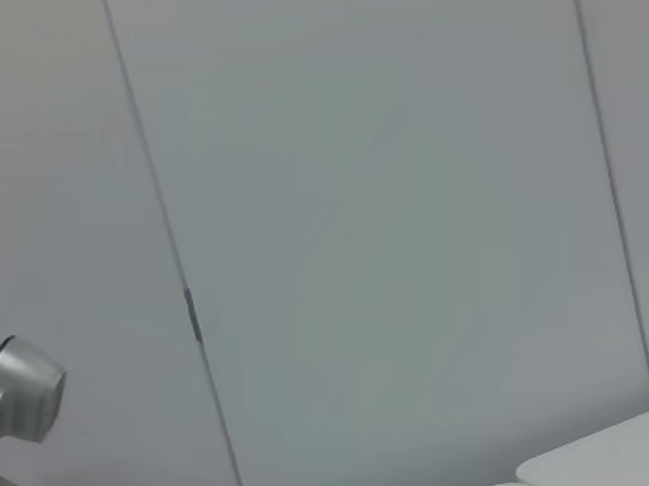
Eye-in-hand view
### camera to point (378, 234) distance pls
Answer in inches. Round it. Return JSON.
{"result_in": 34}

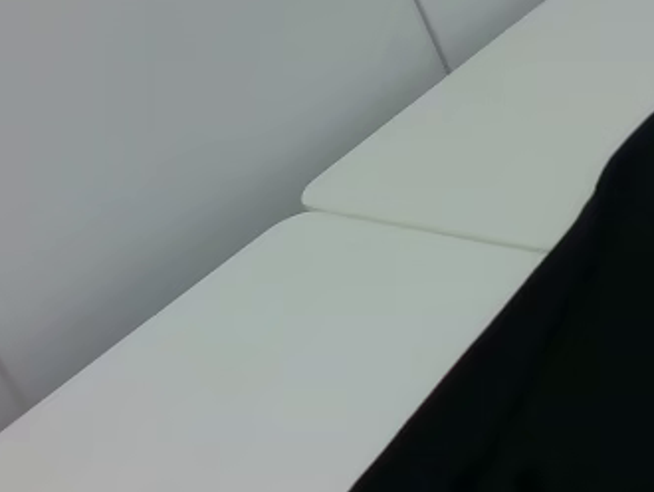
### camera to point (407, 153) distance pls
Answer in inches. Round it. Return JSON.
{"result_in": 32}

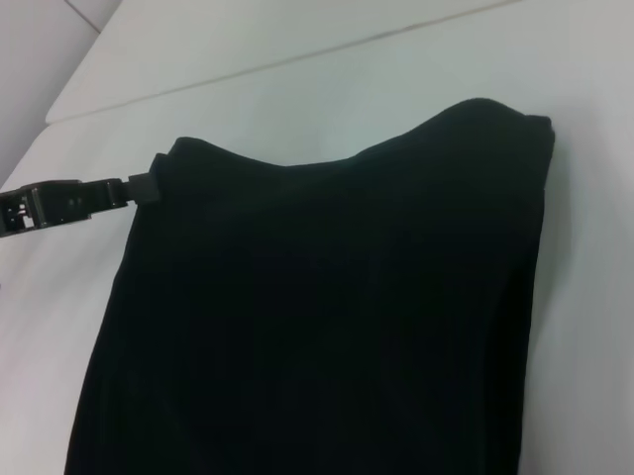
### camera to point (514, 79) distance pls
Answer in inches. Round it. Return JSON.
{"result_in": 13}

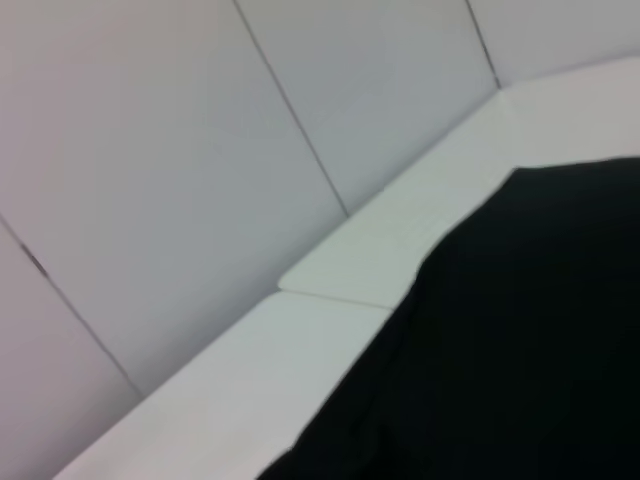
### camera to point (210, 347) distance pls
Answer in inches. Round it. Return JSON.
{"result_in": 30}

